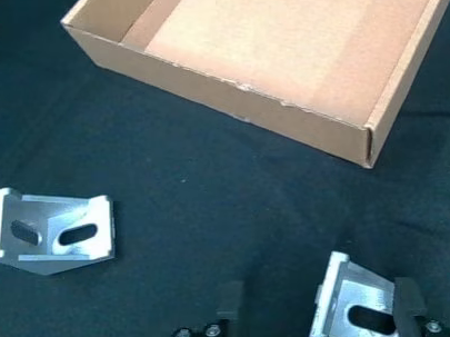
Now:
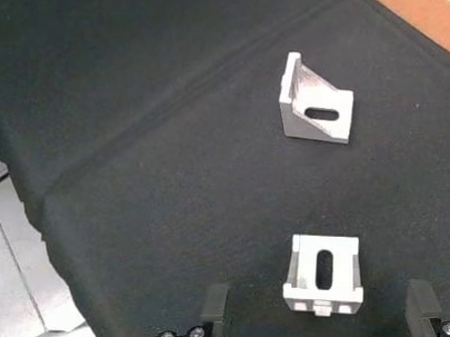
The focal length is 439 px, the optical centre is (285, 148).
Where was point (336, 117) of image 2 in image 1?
[94, 231]
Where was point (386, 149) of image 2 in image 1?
[159, 247]
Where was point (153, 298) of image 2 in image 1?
out of view
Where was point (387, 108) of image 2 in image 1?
[152, 196]
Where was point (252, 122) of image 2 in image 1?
[6, 273]
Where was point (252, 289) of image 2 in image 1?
out of view
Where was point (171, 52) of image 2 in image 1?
out of view
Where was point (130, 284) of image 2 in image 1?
out of view
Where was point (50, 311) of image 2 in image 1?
out of view
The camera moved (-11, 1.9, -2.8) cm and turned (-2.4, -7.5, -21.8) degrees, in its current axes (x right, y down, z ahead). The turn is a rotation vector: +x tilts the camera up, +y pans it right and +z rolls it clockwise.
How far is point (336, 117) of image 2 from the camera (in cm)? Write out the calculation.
Match in image 1: (94, 231)
Lens distortion: small
Without the rotation = (94, 231) rotated by (2.4, 7.5, 21.8) degrees = (146, 147)
Shift in x = 146 − 336 = -190 px
Pixels from centre = 146 − 285 = -139 px
Depth = (focal length × move right − pixels from centre × move ahead) / shift = (439 × (-11) − (-139) × (-2.8)) / (-190) = (-4829 − 389.2) / (-190) = -5218.2 / (-190) = 27.5 cm
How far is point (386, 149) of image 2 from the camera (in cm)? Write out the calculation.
Match in image 1: (159, 247)
Lens distortion: small
Without the rotation = (159, 247) rotated by (2.4, 7.5, 21.8) degrees = (196, 184)
Shift in x = 196 − 386 = -190 px
Pixels from centre = 196 − 285 = -89 px
Depth = (focal length × move right − pixels from centre × move ahead) / shift = (439 × (-11) − (-89) × (-2.8)) / (-190) = (-4829 − 249.2) / (-190) = -5078.2 / (-190) = 26.7 cm
